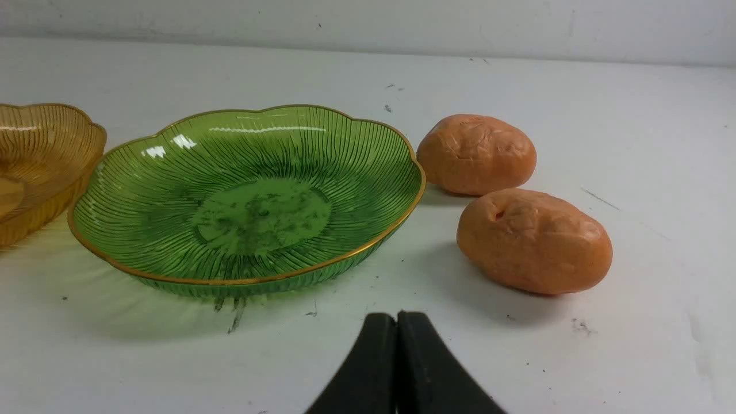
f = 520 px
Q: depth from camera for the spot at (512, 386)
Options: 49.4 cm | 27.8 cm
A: 27.8 cm
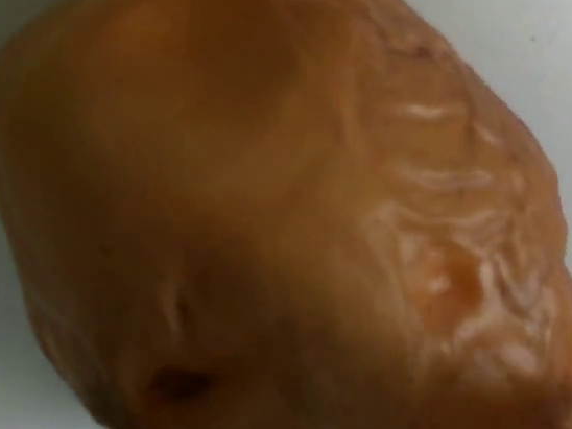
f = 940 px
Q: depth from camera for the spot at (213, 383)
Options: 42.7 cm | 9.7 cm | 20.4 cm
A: 9.7 cm
